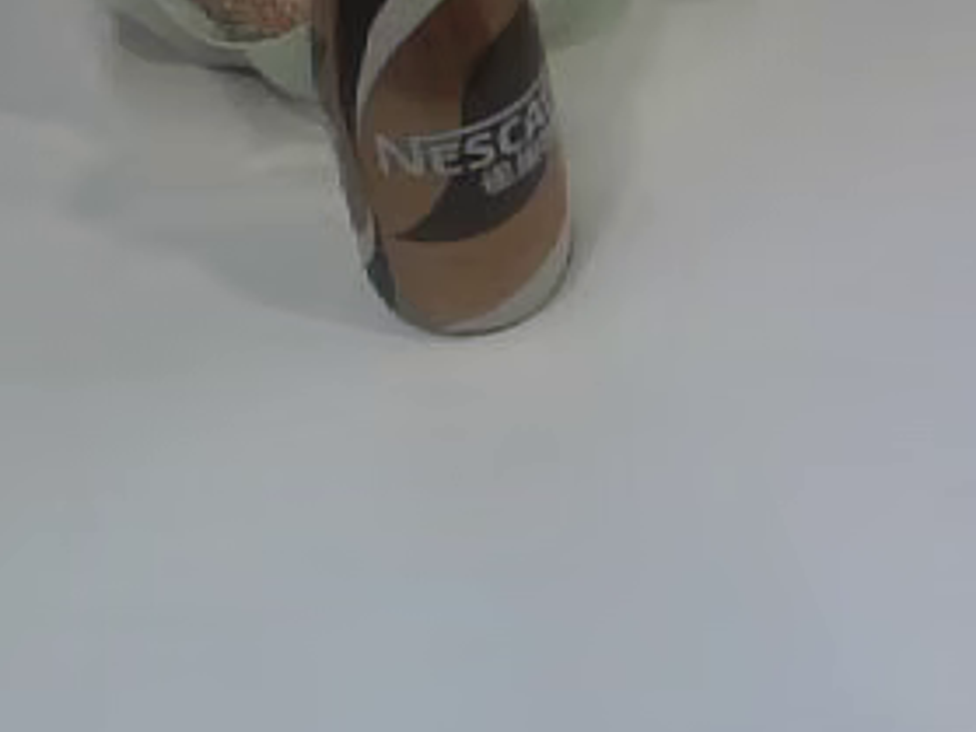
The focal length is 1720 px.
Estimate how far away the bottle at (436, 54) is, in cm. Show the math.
Physical size ~ 5.4 cm
Edge pixels: (317, 75), (541, 36)
Size in pixels = sqrt((541 - 317)**2 + (75 - 36)**2) = 227 px
Depth = focal length * physical size / size in pixels = 1720 * 5.4 / 227 = 40.9 cm
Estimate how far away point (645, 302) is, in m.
0.468
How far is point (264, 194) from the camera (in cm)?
50.0
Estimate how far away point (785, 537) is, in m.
0.417
